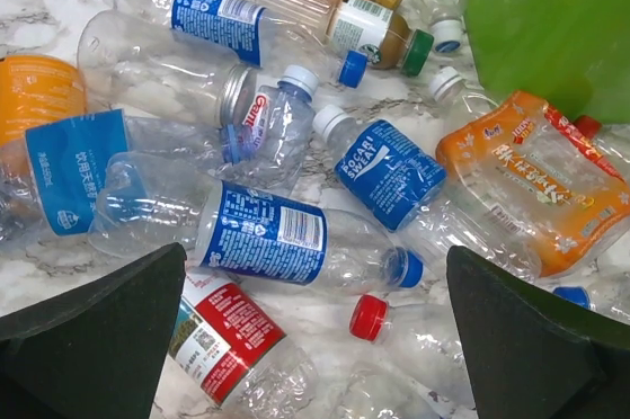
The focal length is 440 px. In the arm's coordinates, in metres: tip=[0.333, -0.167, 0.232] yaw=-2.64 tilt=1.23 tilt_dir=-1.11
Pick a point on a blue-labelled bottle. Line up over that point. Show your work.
Blue-labelled bottle: at (269, 234)
Going straight down, the gripper lands at: (291, 318)
Offset right in the picture ≈ -0.018 m
Offset up in the picture ≈ 0.043 m
Picture right, in the arm's axes = (cos(yaw), sin(yaw)) = (cos(-2.64), sin(-2.64)) = (-0.877, -0.481)
Picture up, in the arm's axes = (-sin(yaw), cos(yaw)) = (0.481, -0.877)
Move = offset right * picture right + offset up * picture up = -0.018 * (-0.877, -0.481) + 0.043 * (0.481, -0.877) = (0.036, -0.029) m
New position = tip + move = (0.333, -0.167) + (0.036, -0.029) = (0.369, -0.196) m
Distance to move = sqrt(0.036^2 + (-0.029)^2) = 0.046 m
Lined up before the move (within 0.02 m)? 0.046 >= 0.02, so no
